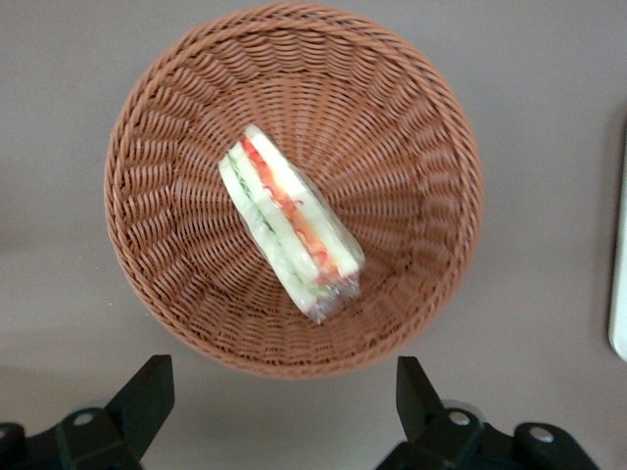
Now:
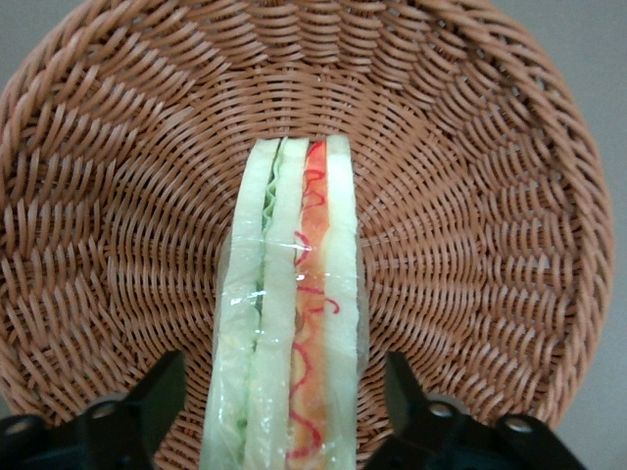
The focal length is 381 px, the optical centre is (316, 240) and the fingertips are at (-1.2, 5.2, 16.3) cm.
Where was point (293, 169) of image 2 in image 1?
[242, 161]
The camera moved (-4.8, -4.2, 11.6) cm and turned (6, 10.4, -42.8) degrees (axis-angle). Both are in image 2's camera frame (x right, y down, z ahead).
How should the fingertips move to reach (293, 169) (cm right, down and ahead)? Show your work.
Match in image 1: (242, 161)
Lens distortion: small
With the camera's turn undone = (242, 161) rotated by (-6, -10.4, 42.8) degrees = (238, 142)
Shift in x = 238 - 293 = -55 px
Pixels from centre = 238 - 316 = -78 px
Depth = (focal length · move right - pixels from centre · move ahead) / shift = (381 · (-4.8) - (-78) · 11.6) / (-55) = (-1828.8 - (-904.8)) / (-55) = -924 / (-55) = 16.8 cm
Right of the camera = (x - centre x) · depth / focal length = (293 - 316) · 16.8 / 381 = -1.0 cm
Down from the camera = (y - centre y) · depth / focal length = (169 - 240) · 16.8 / 381 = -3.1 cm
From the fingertips = (right, down, depth) - fingertips = (-1.0, -3.1, 16.8) - (-1.2, 5.2, 16.3) = (0.2, -8.3, 0.5) cm
Between the fingers? no
